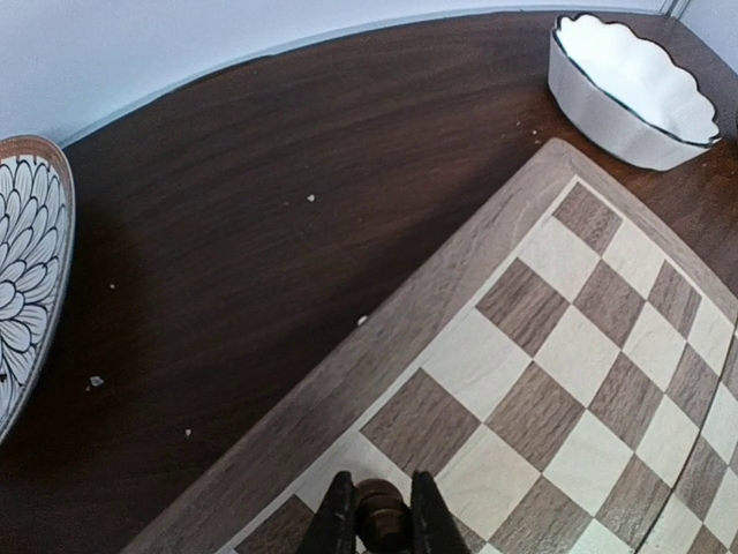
I'm trying to figure out if the spot at pixel [592, 61] or the spot at pixel [299, 347] is closer to the camera. Which? The spot at pixel [299, 347].
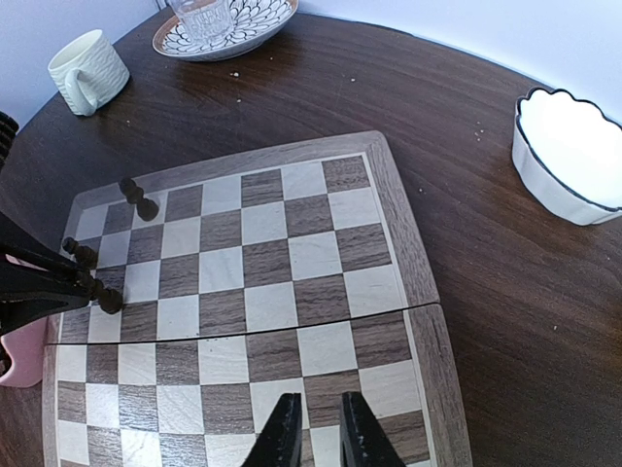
I'm trying to figure out if the spot at pixel [331, 383] or the spot at pixel [576, 79] is closer to the camera. Which? The spot at pixel [331, 383].
